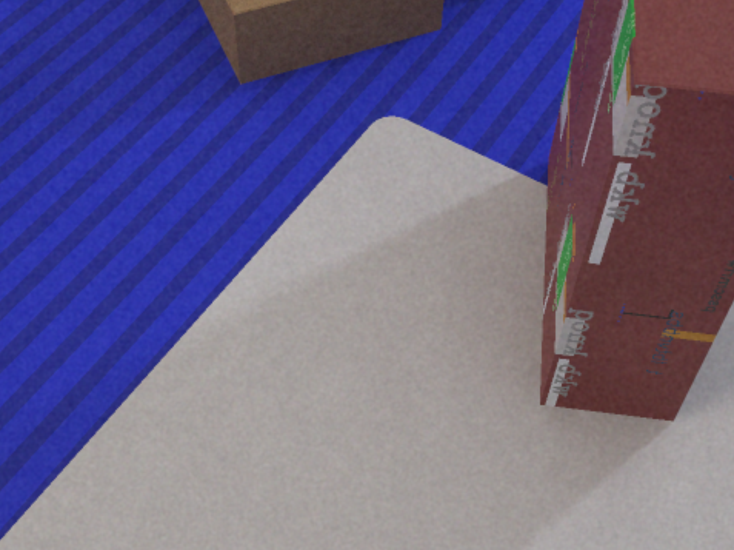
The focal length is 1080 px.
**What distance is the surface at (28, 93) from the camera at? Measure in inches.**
24.6 inches

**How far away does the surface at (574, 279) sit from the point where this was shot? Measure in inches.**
17.1 inches

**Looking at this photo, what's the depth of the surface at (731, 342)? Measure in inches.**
21.0 inches

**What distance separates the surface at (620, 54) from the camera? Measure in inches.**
14.8 inches

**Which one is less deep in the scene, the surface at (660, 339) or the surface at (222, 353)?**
the surface at (660, 339)

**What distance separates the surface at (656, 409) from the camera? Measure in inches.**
19.7 inches

